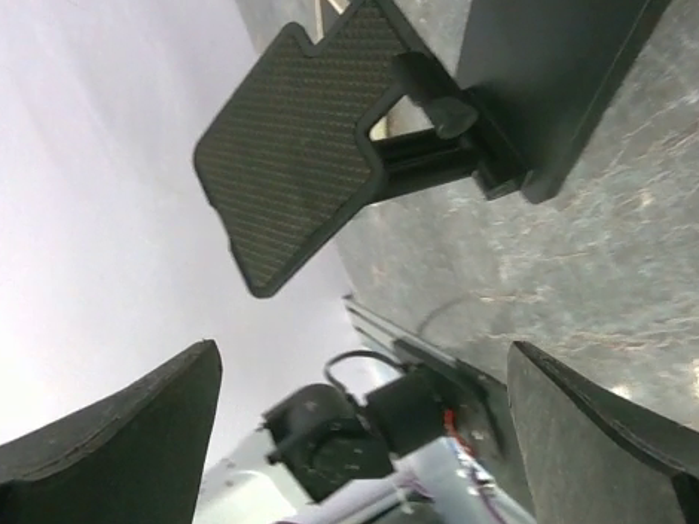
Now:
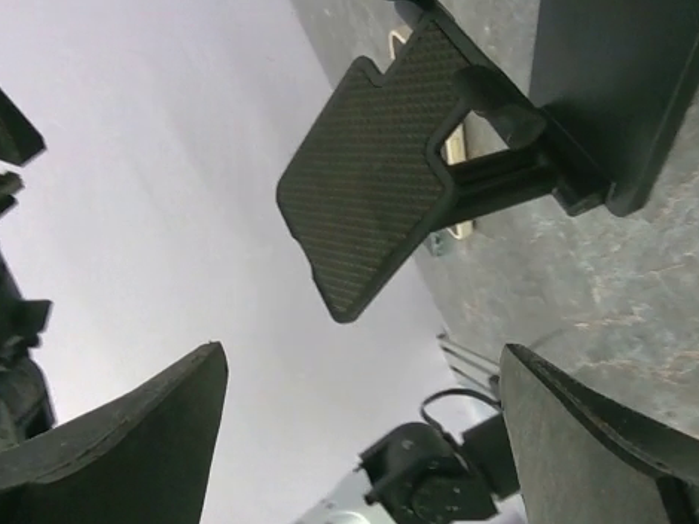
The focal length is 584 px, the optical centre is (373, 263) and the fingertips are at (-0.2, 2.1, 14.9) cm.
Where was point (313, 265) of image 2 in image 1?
[231, 236]
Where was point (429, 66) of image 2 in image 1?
[364, 43]
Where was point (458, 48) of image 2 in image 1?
[395, 29]
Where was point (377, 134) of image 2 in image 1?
[305, 108]
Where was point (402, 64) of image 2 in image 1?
[336, 37]
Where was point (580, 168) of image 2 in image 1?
[501, 154]
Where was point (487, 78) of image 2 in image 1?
[425, 68]
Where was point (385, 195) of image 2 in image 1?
[311, 172]
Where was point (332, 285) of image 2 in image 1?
[251, 258]
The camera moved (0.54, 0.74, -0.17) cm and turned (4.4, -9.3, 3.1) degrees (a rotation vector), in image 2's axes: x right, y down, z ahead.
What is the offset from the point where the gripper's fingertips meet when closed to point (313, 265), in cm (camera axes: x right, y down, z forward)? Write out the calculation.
Match in image 1: (231, 236)
Lens distortion: small
With the camera's turn undone = (231, 236) rotated by (-4.4, 9.3, -3.1) degrees = (328, 286)
Parallax in y = 286 − 265 = 21 px
Pixels from centre = 286 − 263 = 23 px
Depth = (focal length × move down − pixels from centre × move ahead) / parallax = (584 × 0.74 − 23 × (-0.17)) / 21 = (432.16 − (-3.91)) / 21 = 436.07 / 21 = 20.8 cm
Right of the camera = (x − centre x) × depth / focal length = (313 − 373) × 20.8 / 584 = -2.1 cm
Down from the camera = (y − centre y) × depth / focal length = (265 − 263) × 20.8 / 584 = 0.1 cm
From the fingertips = (right, down, depth) − fingertips = (-2.1, 0.1, 20.8) − (-0.2, 2.1, 14.9) = (-1.9, -2.0, 5.9) cm
If I closed now, would that point be between the fingertips? no
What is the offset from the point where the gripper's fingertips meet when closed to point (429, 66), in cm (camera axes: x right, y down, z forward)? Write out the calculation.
Match in image 1: (364, 43)
Lens distortion: small
With the camera's turn undone = (364, 43) rotated by (-4.4, 9.3, -3.1) degrees = (448, 89)
Parallax in y = 89 − 66 = 23 px
Pixels from centre = 89 − 263 = -174 px
Depth = (focal length × move down − pixels from centre × move ahead) / parallax = (584 × 0.74 − (-174) × (-0.17)) / 23 = (432.16 − 29.58) / 23 = 402.58 / 23 = 17.5 cm
Right of the camera = (x − centre x) × depth / focal length = (429 − 373) × 17.5 / 584 = 1.7 cm
Down from the camera = (y − centre y) × depth / focal length = (66 − 263) × 17.5 / 584 = -5.9 cm
From the fingertips = (right, down, depth) − fingertips = (1.7, -5.9, 17.5) − (-0.2, 2.1, 14.9) = (1.9, -8.0, 2.6) cm
If I closed now, would that point be between the fingertips? no
